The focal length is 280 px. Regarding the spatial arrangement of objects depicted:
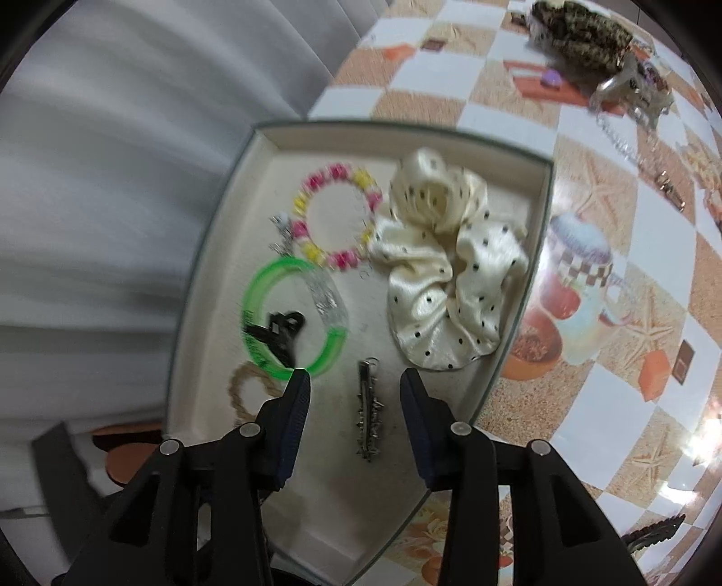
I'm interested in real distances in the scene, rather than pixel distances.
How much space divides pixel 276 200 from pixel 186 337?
0.443 ft

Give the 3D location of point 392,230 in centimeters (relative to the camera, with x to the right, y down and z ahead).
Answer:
(1.8, -3.7, 12.6)

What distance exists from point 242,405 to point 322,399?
3.00 inches

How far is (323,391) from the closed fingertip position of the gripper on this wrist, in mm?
46

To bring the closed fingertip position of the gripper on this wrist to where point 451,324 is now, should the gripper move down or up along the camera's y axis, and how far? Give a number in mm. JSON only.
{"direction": "up", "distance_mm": 29}

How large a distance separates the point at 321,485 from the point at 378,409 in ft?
0.249

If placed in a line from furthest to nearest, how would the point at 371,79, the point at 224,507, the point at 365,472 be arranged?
1. the point at 371,79
2. the point at 365,472
3. the point at 224,507

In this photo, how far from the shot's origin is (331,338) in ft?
0.520

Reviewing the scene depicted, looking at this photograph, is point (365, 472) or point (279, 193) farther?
point (279, 193)

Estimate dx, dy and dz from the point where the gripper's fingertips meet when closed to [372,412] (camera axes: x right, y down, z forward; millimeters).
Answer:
(10, 22, 21)

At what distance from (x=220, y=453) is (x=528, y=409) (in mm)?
146

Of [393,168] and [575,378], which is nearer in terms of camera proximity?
[575,378]

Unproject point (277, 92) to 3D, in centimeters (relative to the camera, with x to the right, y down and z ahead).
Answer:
(-13.0, -37.0, 35.5)

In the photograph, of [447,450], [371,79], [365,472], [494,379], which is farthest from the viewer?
[371,79]

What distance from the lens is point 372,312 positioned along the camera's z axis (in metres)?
0.158

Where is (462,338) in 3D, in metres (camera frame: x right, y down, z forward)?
(0.052, 0.014, 0.125)

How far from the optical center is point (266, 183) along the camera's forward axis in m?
0.205

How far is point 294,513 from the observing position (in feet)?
0.566

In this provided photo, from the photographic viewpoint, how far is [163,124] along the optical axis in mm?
260

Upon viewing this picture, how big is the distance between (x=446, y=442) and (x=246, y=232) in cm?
20.5

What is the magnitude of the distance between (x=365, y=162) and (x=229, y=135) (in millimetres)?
352

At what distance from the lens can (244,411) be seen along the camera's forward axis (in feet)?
0.637

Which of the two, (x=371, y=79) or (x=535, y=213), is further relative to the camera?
(x=371, y=79)

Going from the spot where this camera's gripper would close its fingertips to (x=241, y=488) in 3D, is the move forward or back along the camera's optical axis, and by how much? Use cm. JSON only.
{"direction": "back", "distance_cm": 7.3}

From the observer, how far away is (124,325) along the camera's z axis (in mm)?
369

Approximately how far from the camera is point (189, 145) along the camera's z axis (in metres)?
0.312

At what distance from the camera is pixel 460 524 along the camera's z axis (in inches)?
1.74
